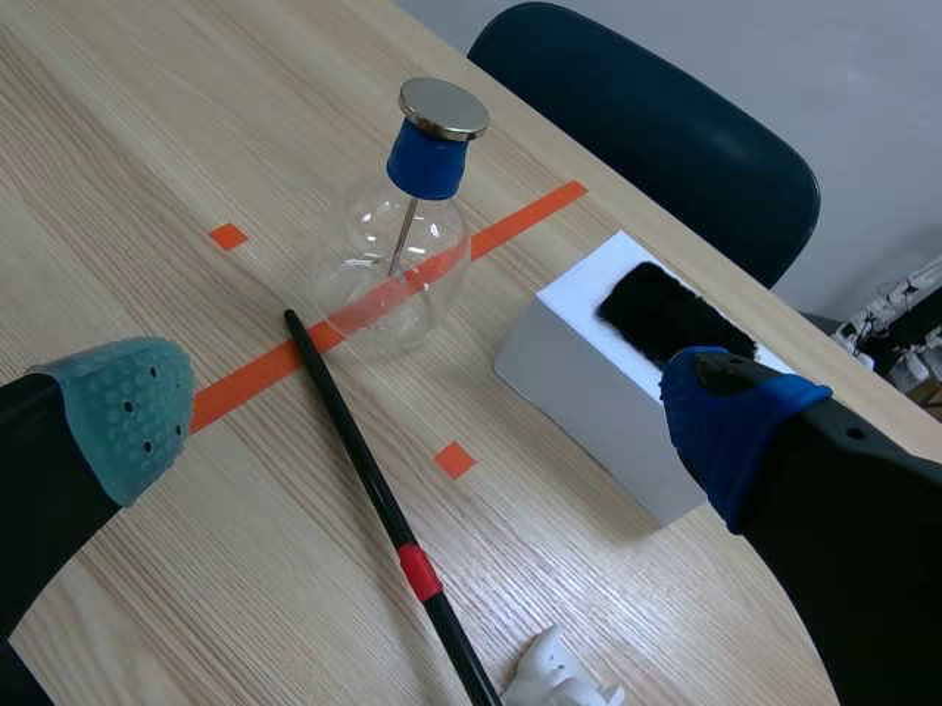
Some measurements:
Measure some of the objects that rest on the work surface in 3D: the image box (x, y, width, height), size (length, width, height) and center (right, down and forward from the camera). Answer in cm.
- clear glass flask: [311, 78, 178, 272]; [8.5, 6.2, 15.7]; [-4.2, -6.8, 33.6] cm
- white box: [495, 232, 210, 295]; [15.4, 10.5, 8.1]; [11.2, 1.6, 38.7] cm

